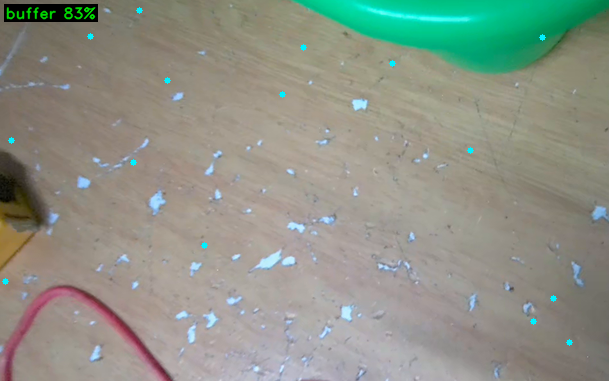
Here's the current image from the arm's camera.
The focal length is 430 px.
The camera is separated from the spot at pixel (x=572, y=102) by 16.2 centimetres.
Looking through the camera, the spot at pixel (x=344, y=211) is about 20.4 centimetres away.
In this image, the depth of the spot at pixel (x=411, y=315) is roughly 17.8 centimetres.
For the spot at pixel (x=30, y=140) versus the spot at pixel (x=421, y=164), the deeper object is the spot at pixel (x=30, y=140).
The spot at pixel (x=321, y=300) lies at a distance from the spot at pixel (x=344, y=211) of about 4.0 centimetres.
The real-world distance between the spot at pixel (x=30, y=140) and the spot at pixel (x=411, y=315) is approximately 24.5 centimetres.
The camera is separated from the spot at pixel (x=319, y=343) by 19.7 centimetres.
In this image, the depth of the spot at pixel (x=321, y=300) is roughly 20.1 centimetres.
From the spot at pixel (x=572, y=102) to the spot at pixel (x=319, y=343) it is 14.9 centimetres.
